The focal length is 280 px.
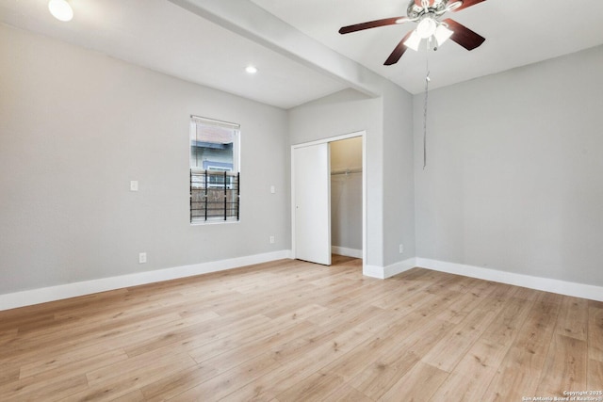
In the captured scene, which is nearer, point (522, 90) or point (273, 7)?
point (273, 7)

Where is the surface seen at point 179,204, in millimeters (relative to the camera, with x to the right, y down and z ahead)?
(-1639, 51, 3730)

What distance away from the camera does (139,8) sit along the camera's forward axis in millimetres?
2330

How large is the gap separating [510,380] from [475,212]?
255 cm

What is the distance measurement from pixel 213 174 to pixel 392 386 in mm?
3443

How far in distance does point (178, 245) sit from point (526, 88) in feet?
15.7

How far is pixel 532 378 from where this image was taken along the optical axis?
164 centimetres

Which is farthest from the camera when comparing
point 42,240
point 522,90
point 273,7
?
point 522,90

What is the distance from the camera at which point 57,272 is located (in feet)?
9.43

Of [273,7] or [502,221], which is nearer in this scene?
[273,7]

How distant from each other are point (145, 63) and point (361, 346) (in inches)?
149

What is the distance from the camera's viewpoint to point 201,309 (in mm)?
2691

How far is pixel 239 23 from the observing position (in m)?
2.19

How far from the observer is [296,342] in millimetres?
2072

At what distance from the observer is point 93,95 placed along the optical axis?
310 cm

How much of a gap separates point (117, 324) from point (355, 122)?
3.60 m

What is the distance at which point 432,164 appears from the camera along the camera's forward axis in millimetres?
4133

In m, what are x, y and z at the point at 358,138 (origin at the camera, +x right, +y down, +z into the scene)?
(1.06, -1.16, 5.18)

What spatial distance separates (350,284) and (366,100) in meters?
2.49

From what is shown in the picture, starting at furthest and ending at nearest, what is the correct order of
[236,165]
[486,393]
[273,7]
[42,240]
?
[236,165], [42,240], [273,7], [486,393]

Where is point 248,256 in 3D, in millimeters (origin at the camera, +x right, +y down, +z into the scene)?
(-852, 890, 4445)

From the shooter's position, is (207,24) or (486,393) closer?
(486,393)

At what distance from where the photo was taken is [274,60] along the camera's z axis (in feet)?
10.6
